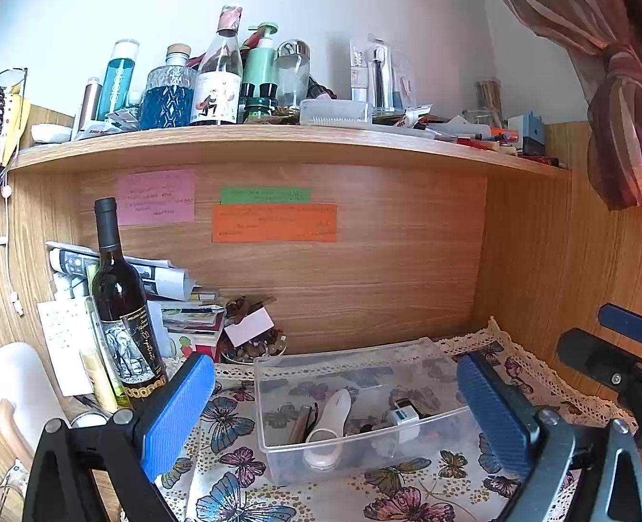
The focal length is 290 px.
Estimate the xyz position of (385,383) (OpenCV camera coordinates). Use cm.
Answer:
(9.8, 18.9, 41.8)

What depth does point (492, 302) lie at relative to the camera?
0.52 meters

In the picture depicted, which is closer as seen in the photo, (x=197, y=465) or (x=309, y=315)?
(x=197, y=465)

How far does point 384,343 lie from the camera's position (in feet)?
1.84

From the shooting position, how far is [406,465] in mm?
260

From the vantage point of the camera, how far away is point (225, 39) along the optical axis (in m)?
0.25

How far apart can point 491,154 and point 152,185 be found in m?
0.49

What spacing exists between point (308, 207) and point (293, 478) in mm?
389

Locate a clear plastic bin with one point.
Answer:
(432, 420)

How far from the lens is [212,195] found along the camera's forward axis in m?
0.44

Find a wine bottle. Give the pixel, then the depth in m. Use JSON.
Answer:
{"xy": [121, 306], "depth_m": 0.271}

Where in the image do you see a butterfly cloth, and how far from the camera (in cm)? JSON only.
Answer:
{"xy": [336, 511], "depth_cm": 20.7}

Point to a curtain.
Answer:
(632,129)

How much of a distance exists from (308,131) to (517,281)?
44.9cm

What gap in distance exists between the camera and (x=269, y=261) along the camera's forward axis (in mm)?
487

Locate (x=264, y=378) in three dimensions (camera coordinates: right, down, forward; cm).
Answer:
(-8.5, 17.3, 40.7)

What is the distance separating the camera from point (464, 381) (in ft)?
0.31

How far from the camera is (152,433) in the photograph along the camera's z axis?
62 mm

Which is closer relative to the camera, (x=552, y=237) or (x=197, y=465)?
(x=197, y=465)

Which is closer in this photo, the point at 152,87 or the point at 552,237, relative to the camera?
the point at 152,87

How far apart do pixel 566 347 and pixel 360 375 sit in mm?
374
